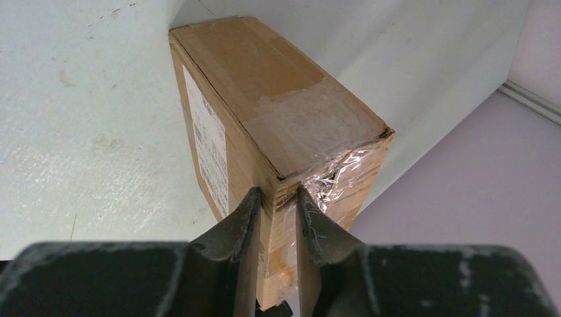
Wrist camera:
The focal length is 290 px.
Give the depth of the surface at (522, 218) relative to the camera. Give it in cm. 67.6 cm
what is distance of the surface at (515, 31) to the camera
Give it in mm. 552 mm
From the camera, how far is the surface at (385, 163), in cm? 66.2 cm
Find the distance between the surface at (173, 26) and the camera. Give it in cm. 21.3 cm
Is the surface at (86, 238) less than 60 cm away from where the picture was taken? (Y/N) Y
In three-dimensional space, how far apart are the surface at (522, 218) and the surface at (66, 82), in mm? 893 mm
